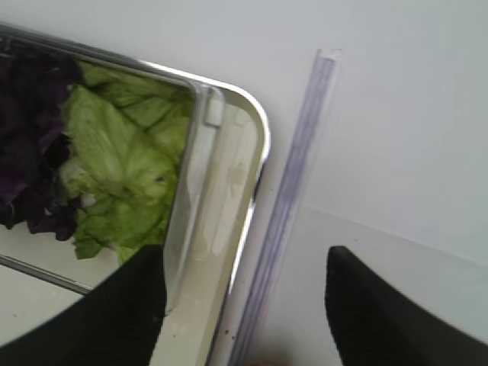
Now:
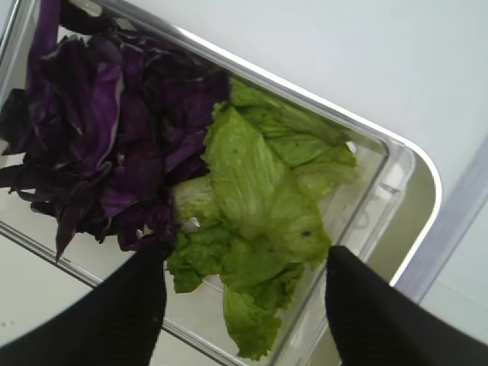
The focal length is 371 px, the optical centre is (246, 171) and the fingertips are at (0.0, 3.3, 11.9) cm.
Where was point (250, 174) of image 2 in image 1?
[105, 139]
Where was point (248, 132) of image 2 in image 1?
[95, 103]
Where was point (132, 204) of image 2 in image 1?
[24, 188]
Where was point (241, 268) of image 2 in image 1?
[125, 224]
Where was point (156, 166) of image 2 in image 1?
[31, 150]
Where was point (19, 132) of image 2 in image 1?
out of view
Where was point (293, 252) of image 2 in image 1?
[151, 197]
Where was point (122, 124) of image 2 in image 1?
[1, 120]
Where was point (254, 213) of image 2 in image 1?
[114, 171]
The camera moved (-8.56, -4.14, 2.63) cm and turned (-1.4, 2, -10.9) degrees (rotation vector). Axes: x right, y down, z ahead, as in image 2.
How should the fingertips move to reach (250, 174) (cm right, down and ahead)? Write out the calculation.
Match in image 1: (105, 139)
Lens distortion: small
With the camera's turn undone = (105, 139) rotated by (1.4, -2, 10.9) degrees = (99, 102)
Disparity in x = 99 - 250 = -151 px
Pixels from centre = 99 - 246 = -147 px
Depth = (focal length * move right - pixels from centre * move ahead) / disparity = (371 * (-8.56) - (-147) * 2.63) / (-151) = (-3175.76 - (-386.61)) / (-151) = -2789.15 / (-151) = 18.5 cm
Right of the camera = (x - centre x) * depth / focal length = (250 - 246) * 18.5 / 371 = 0.2 cm
Down from the camera = (y - centre y) * depth / focal length = (174 - 171) * 18.5 / 371 = 0.1 cm
Offset = (right, down, depth) - fingertips = (0.2, 0.1, 18.5) - (0.0, 3.3, 11.9) = (0.2, -3.2, 6.6) cm
Would the fingertips close on that exact spot? no
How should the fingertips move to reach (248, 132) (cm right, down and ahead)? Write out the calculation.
Match in image 1: (95, 103)
Lens distortion: small
With the camera's turn undone = (95, 103) rotated by (1.4, -2, 10.9) degrees = (96, 63)
Disparity in x = 96 - 248 = -152 px
Pixels from centre = 96 - 246 = -150 px
Depth = (focal length * move right - pixels from centre * move ahead) / disparity = (371 * (-8.56) - (-150) * 2.63) / (-152) = (-3175.76 - (-394.5)) / (-152) = -2781.26 / (-152) = 18.3 cm
Right of the camera = (x - centre x) * depth / focal length = (248 - 246) * 18.3 / 371 = 0.1 cm
Down from the camera = (y - centre y) * depth / focal length = (132 - 171) * 18.3 / 371 = -1.9 cm
Offset = (right, down, depth) - fingertips = (0.1, -1.9, 18.3) - (0.0, 3.3, 11.9) = (0.1, -5.2, 6.4) cm
Would the fingertips close on that exact spot? no
